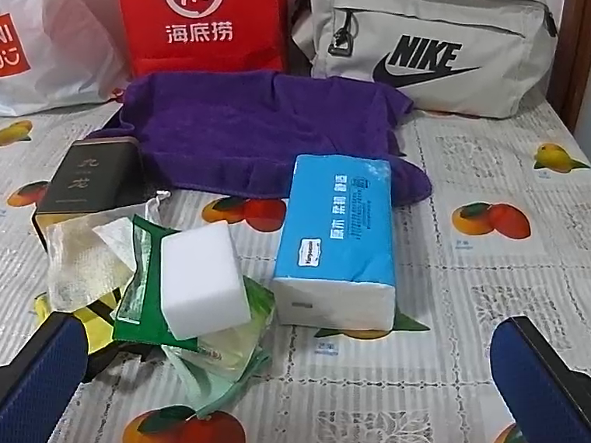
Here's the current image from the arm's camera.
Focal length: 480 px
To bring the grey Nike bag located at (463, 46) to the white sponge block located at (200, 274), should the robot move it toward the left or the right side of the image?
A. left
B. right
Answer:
A
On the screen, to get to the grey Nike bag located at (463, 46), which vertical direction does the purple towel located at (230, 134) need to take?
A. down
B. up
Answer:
B
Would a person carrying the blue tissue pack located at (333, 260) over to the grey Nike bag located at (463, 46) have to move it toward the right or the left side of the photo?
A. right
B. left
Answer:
A
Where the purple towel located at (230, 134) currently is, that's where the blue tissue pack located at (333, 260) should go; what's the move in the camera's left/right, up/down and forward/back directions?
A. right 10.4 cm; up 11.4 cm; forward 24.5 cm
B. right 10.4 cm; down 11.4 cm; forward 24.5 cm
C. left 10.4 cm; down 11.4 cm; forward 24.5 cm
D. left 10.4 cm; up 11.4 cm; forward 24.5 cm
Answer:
D
